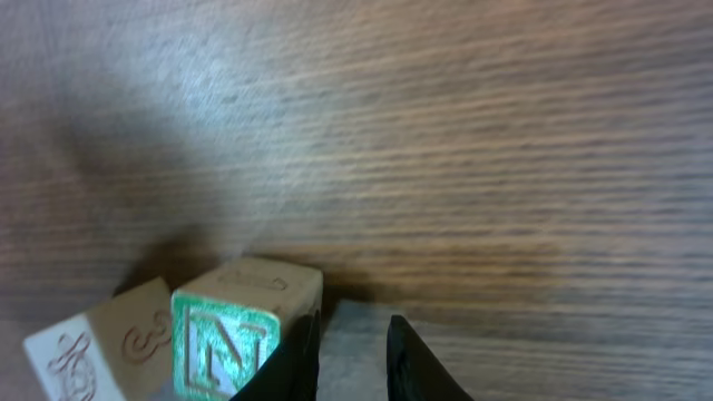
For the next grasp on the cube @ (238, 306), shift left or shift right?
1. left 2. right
1. left
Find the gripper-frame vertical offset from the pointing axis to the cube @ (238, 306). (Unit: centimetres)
up by 1.2 cm
